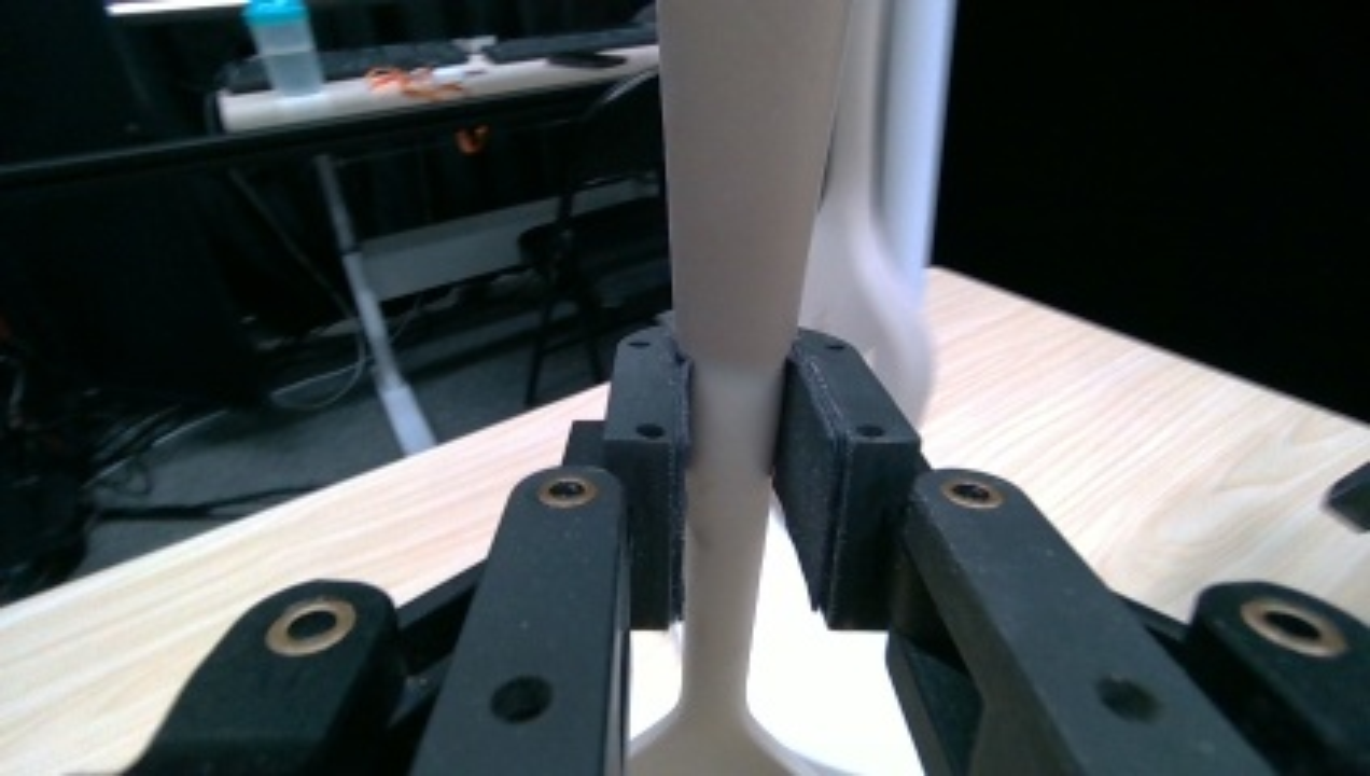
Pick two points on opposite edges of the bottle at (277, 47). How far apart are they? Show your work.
True span ~ 8.6 cm
Opposite edges: (258, 52), (312, 40)
Span in the image = sqrt((312 - 258)**2 + (52 - 40)**2) = 55 px
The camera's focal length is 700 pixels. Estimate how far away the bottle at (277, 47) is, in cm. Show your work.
Distance from the camera = focal length * true span / span in the image = 700 * 8.6 / 55 = 109.5 cm
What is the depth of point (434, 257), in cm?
169.0
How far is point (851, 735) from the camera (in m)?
0.299
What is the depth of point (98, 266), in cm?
139.4
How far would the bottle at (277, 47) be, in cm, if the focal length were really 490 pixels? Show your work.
Distance from the camera = focal length * true span / span in the image = 490 * 8.6 / 55 = 76.6 cm
